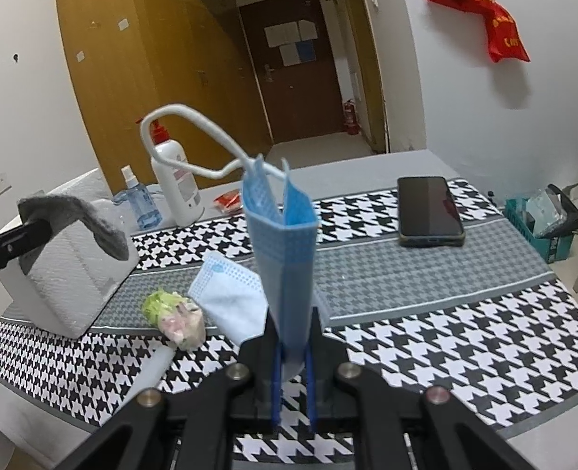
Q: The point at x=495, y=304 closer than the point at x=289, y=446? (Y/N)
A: N
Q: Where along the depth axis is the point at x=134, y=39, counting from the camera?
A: Depth: 110.6 centimeters.
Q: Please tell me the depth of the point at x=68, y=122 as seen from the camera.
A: I'd say 122.8 centimeters.
